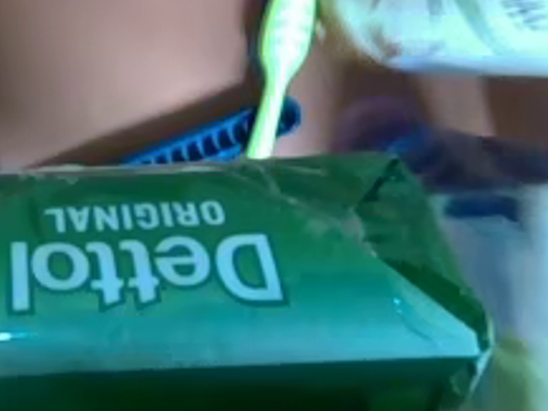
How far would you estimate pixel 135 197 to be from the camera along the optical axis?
0.213ft

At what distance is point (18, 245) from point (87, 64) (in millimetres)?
166

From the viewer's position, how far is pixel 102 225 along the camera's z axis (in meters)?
0.061

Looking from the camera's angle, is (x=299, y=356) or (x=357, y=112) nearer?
(x=299, y=356)

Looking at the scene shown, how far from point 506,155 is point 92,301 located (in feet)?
0.496

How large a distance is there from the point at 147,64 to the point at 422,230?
0.536 ft

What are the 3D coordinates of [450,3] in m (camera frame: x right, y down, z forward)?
(0.033, -0.039, 0.167)

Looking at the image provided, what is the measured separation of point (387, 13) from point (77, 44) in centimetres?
8.1

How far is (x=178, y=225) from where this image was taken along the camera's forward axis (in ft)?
0.207

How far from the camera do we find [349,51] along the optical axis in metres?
0.225

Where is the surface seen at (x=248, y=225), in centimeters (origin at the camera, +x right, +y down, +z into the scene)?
(-0.2, 0.2, 6.5)

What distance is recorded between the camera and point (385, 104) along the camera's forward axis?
242 millimetres

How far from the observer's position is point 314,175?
7.2 cm

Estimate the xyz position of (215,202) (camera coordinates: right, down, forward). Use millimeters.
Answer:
(-5, 0, 66)

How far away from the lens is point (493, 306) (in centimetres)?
16.6

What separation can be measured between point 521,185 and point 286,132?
0.268ft

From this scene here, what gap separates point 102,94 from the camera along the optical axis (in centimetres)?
21.8

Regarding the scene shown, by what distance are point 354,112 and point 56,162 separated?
0.085m

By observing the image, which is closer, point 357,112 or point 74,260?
point 74,260

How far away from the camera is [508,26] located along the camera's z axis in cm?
15.6
